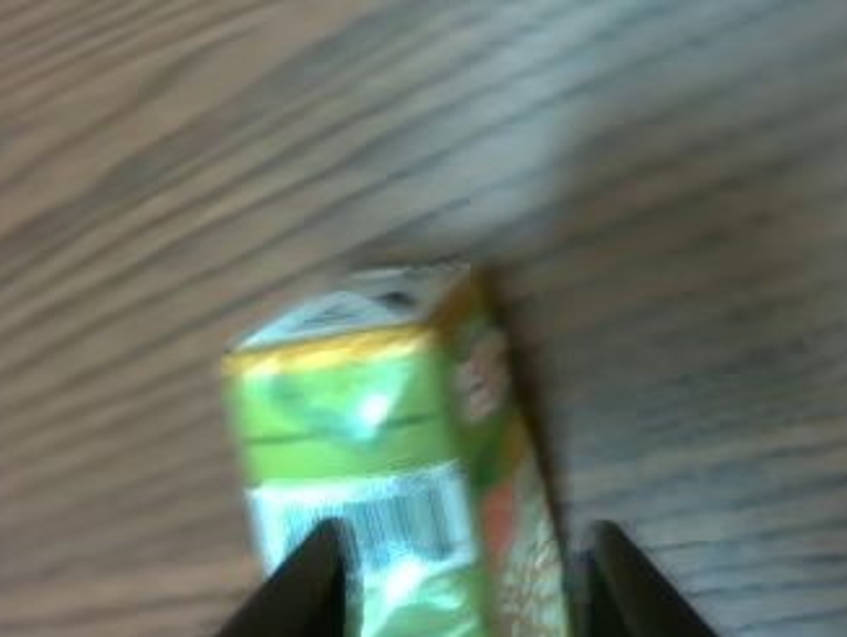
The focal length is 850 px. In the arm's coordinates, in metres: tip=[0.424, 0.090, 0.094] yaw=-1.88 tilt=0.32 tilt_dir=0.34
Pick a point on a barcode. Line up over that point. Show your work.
Barcode: pixel (404, 510)
Spot straight below the gripper: (551, 340)
Offset right in the picture ≈ -0.017 m
Offset up in the picture ≈ -0.012 m
Picture right, in the arm's axes = (cos(yaw), sin(yaw)) = (cos(-1.88), sin(-1.88)) = (-0.304, -0.953)
Picture up, in the arm's axes = (-sin(yaw), cos(yaw)) = (0.953, -0.304)
Move = offset right × picture right + offset up × picture up = -0.017 × (-0.304, -0.953) + (-0.012) × (0.953, -0.304) = (-0.006, 0.020) m
New position = tip + move = (0.424, 0.090) + (-0.006, 0.020) = (0.418, 0.110) m
Distance to move = √((-0.006)² + 0.020²) = 0.021 m
Lined up before the move (within 0.02 m)? 0.021 ≥ 0.02, so no
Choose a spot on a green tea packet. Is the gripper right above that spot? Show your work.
Green tea packet: pixel (380, 430)
Spot straight below the gripper: (551, 340)
Offset right in the picture ≈ -0.020 m
Offset up in the picture ≈ 0.001 m
Picture right, in the arm's axes = (cos(yaw), sin(yaw)) = (cos(-1.88), sin(-1.88)) = (-0.304, -0.953)
Picture up, in the arm's axes = (-sin(yaw), cos(yaw)) = (0.953, -0.304)
Move = offset right × picture right + offset up × picture up = -0.020 × (-0.304, -0.953) + 0.001 × (0.953, -0.304) = (0.007, 0.019) m
New position = tip + move = (0.424, 0.090) + (0.007, 0.019) = (0.431, 0.109) m
Distance to move = √(0.007² + 0.019²) = 0.02025 m
Lined up (within 0.02 m)? 0.02025 ≥ 0.02, so no
